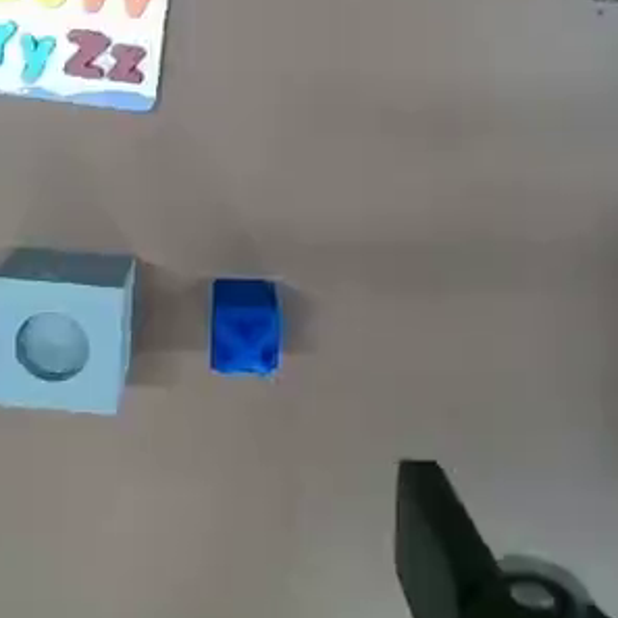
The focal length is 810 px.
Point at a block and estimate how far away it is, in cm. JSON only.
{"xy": [59, 306], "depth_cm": 53.3}
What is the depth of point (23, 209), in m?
0.598
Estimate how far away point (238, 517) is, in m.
0.646
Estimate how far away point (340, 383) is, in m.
0.621
